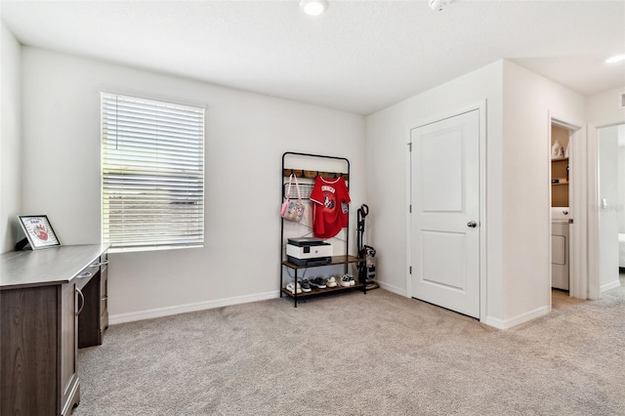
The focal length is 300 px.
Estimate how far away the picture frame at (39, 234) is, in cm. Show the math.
Edges: (18, 216), (60, 244)
Actual span ≈ 40.1 cm
Span in the image = √((60 - 18)² + (244 - 216)²) = 50 px
Distance = focal length × actual span / span in the image = 300 × 40.1 / 50 = 240.6 cm
